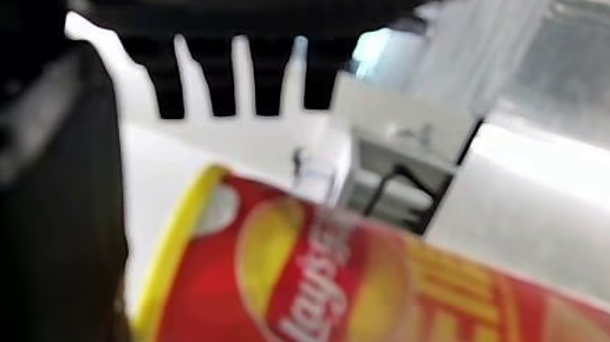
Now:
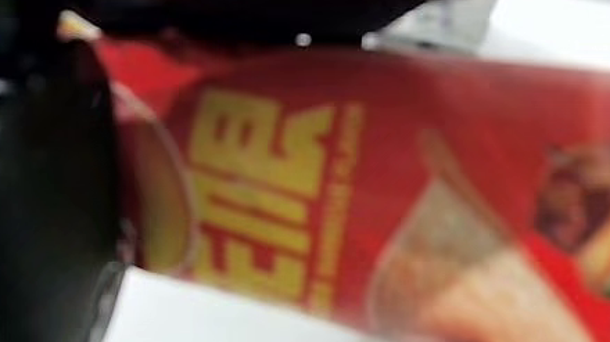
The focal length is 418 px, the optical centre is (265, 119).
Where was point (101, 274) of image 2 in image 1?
on the gripper
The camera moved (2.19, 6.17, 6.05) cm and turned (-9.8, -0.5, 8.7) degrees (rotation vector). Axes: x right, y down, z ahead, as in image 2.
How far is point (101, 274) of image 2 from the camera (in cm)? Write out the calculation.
In image 1: it moves with the camera, so can't triangulate
Depth by eye ≈ 8.8 cm
